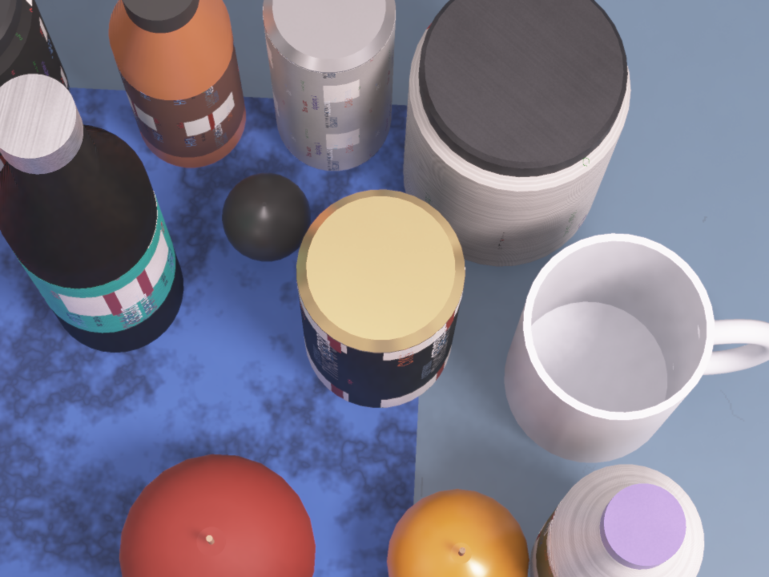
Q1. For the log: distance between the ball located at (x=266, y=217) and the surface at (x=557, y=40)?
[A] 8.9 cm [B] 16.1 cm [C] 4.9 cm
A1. B

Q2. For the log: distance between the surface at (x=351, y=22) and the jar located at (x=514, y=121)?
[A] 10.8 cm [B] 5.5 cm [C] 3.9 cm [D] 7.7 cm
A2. D

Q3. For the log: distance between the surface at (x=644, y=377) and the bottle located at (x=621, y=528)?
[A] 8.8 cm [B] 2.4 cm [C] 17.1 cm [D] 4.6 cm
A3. C

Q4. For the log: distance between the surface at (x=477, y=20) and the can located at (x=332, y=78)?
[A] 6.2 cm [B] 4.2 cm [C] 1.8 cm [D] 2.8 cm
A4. A

